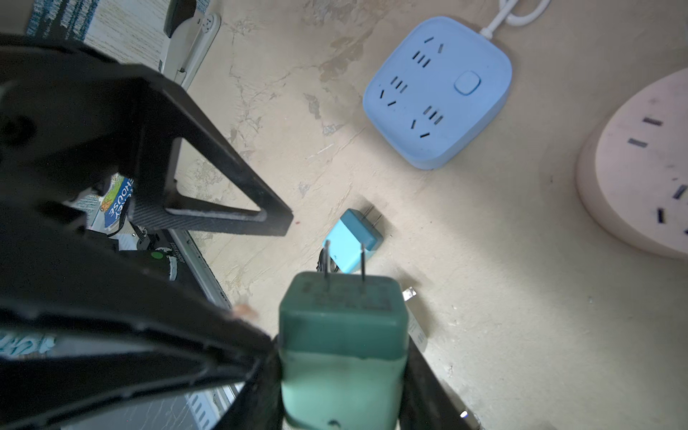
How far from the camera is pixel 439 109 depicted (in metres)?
0.193

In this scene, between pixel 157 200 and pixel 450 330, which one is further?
pixel 450 330

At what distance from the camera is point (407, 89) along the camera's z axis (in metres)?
0.207

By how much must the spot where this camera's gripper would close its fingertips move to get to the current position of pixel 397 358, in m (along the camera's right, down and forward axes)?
(0.020, -0.003, -0.010)

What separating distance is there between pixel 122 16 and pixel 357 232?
54.9 centimetres

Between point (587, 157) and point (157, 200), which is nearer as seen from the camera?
point (157, 200)

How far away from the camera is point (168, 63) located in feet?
1.288

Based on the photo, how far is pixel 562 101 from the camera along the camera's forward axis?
18.2 cm

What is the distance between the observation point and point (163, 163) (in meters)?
0.116

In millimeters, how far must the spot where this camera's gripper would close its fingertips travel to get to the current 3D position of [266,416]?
33

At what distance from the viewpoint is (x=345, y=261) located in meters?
0.223

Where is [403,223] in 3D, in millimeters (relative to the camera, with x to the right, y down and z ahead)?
(60, 9, 228)

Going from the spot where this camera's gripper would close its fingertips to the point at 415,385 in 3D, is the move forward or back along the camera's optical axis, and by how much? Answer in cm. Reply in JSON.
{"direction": "back", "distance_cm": 2.3}

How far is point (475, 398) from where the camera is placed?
0.189 m

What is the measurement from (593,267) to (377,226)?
0.156 m

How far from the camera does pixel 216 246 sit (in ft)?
1.138

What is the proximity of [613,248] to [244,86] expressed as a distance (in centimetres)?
42.4

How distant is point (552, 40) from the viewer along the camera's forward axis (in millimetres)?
189

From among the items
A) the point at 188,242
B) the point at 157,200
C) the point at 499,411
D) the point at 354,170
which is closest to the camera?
the point at 157,200

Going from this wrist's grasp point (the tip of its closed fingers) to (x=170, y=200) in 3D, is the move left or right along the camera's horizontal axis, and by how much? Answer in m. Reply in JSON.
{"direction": "left", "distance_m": 0.089}

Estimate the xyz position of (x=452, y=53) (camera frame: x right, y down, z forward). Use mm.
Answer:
(90, -118, 193)

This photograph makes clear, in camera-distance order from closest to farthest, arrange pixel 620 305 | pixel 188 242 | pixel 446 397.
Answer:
pixel 446 397, pixel 620 305, pixel 188 242

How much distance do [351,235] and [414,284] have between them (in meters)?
0.069

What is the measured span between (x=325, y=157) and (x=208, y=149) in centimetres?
17.1

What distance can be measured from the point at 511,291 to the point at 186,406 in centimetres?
42.6

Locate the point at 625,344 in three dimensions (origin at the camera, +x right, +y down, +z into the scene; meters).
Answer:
(0.184, 0.079, 0.155)

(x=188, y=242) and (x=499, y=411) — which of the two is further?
(x=188, y=242)
